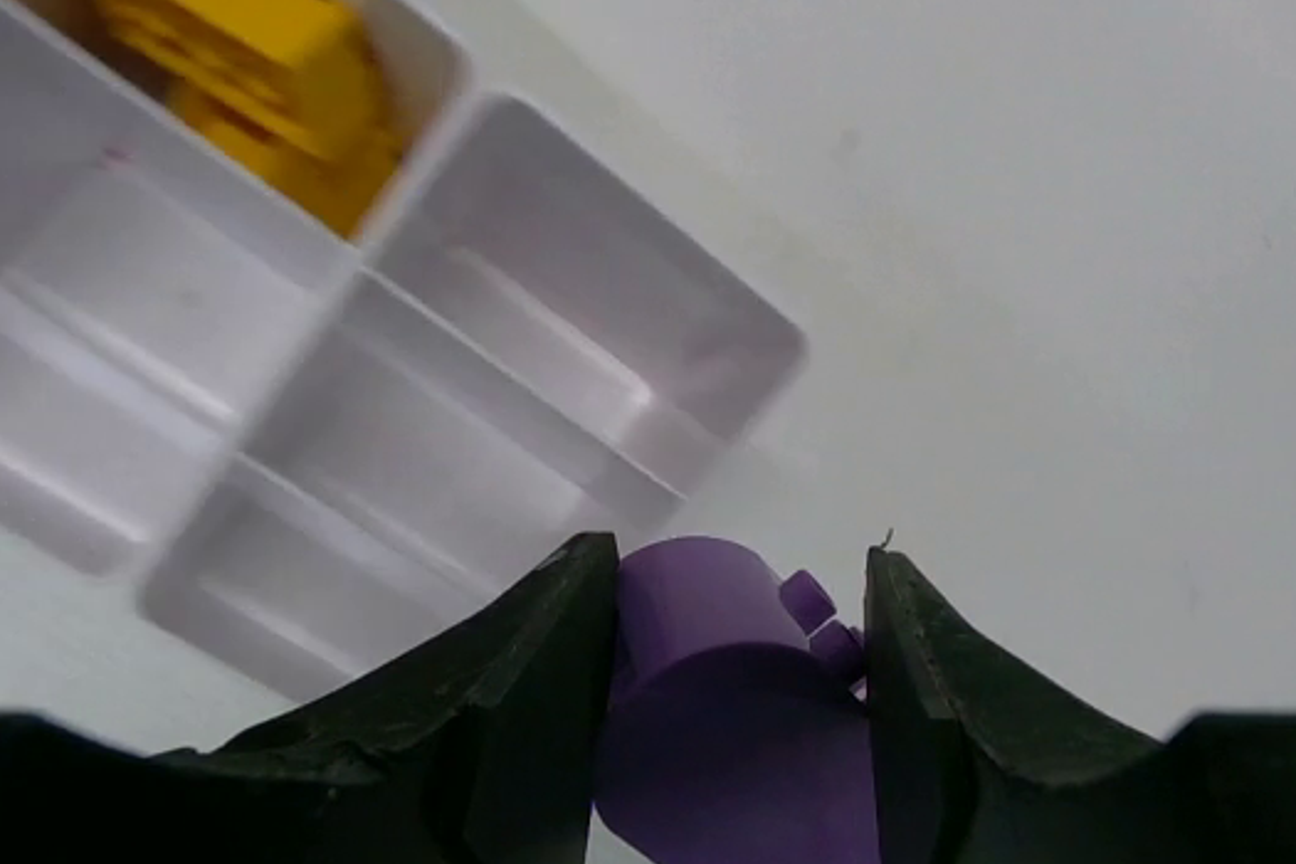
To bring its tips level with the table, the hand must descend 8.2 inches.
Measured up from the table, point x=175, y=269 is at 0.0 inches.
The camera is 13.8 inches above the table.
